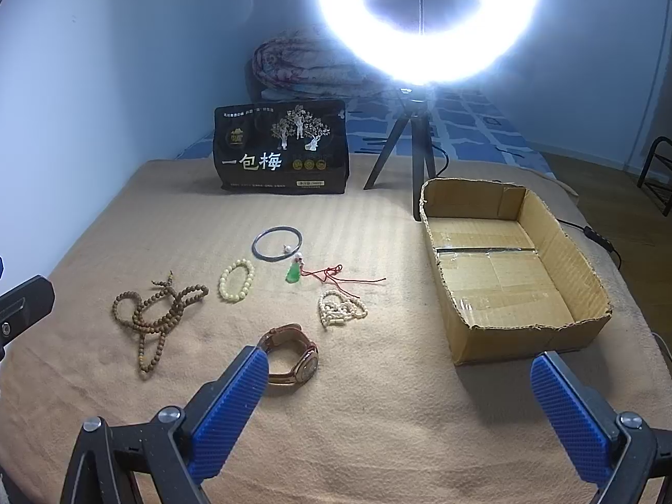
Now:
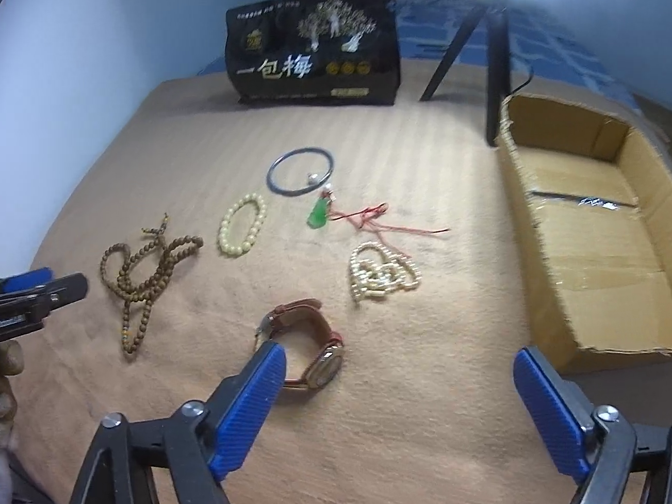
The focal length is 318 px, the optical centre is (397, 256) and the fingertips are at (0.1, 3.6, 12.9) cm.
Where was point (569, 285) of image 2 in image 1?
[474, 306]
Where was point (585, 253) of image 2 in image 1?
[488, 285]
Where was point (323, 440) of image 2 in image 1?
[307, 418]
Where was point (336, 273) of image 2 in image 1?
[309, 311]
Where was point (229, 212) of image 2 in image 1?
[226, 272]
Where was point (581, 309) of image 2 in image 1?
[484, 320]
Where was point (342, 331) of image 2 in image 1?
[316, 344]
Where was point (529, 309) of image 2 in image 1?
[445, 325]
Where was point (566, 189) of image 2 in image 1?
[474, 244]
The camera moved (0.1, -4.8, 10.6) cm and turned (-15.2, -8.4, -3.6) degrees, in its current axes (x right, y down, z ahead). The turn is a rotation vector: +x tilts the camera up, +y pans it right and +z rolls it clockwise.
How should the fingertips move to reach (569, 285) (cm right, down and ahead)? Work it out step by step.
Match in image 1: (474, 306)
Lens distortion: large, but it has little effect on this depth
Corrected for the turn = (474, 306) rotated by (15.2, 8.4, 3.6) degrees = (524, 228)
Disparity in y = 228 − 285 = -57 px
Pixels from centre = 228 − 256 = -28 px
Depth = (focal length × move down − pixels from centre × move ahead) ÷ disparity = (318 × (-4.8) − (-28) × 10.6) ÷ (-57) = (-1526.4 − (-296.8)) ÷ (-57) = -1229.6 ÷ (-57) = 21.6 cm
Right of the camera ≈ 13.1 cm
Down from the camera ≈ 2.1 cm
From the fingertips = (right, down, depth) − fingertips = (13.1, 2.1, 21.6) − (0.1, 3.6, 12.9) = (13.0, -1.5, 8.7) cm
If I closed now, would that point be between the fingertips? no
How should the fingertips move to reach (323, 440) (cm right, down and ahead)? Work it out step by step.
Match in image 1: (307, 418)
Lens distortion: large, but it has little effect on this depth
Corrected for the turn = (307, 418) rotated by (15.2, 8.4, 3.6) degrees = (355, 316)
Disparity in y = 316 − 440 = -124 px
Pixels from centre = 316 − 256 = 60 px
Depth = (focal length × move down − pixels from centre × move ahead) ÷ disparity = (318 × (-4.8) − 60 × 10.6) ÷ (-124) = (-1526.4 − 636) ÷ (-124) = -2162.4 ÷ (-124) = 17.4 cm
Right of the camera ≈ -4.7 cm
Down from the camera ≈ 11.6 cm
From the fingertips = (right, down, depth) − fingertips = (-4.7, 11.6, 17.4) − (0.1, 3.6, 12.9) = (-4.8, 8.0, 4.5) cm
If I closed now, would that point be between the fingertips? no
